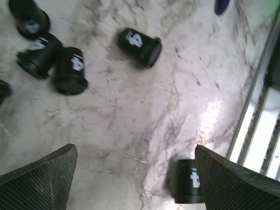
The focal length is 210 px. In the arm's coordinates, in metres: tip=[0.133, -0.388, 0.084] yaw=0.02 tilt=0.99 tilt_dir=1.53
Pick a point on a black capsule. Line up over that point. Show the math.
Black capsule: at (188, 180)
Spot straight below the gripper: (124, 148)
Error right in the image ≈ 0.061 m
Error up in the image ≈ -0.032 m
Image right, in the arm's axes = (cos(yaw), sin(yaw)) = (cos(0.02), sin(0.02)) = (1.000, 0.020)
Image up, in the arm's axes = (-sin(yaw), cos(yaw)) = (-0.020, 1.000)
Move = error right × image right + error up × image up = 0.061 × (1.000, 0.020) + (-0.032) × (-0.020, 1.000) = (0.062, -0.031) m
New position = tip + move = (0.133, -0.388) + (0.062, -0.031) = (0.195, -0.419) m
Distance to move = √(0.062² + (-0.031)²) = 0.069 m
Lined up to begin with (within 0.02 m)? 0.069 ≥ 0.02, so no
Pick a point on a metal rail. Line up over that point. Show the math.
Metal rail: at (266, 102)
Spot straight below the gripper: (124, 148)
Error right in the image ≈ 0.170 m
Error up in the image ≈ 0.054 m
Image right, in the arm's axes = (cos(yaw), sin(yaw)) = (cos(0.02), sin(0.02)) = (1.000, 0.020)
Image up, in the arm's axes = (-sin(yaw), cos(yaw)) = (-0.020, 1.000)
Move = error right × image right + error up × image up = 0.170 × (1.000, 0.020) + 0.054 × (-0.020, 1.000) = (0.169, 0.057) m
New position = tip + move = (0.133, -0.388) + (0.169, 0.057) = (0.302, -0.331) m
Distance to move = √(0.169² + 0.057²) = 0.178 m
Lined up to begin with (within 0.02 m)? 0.178 ≥ 0.02, so no
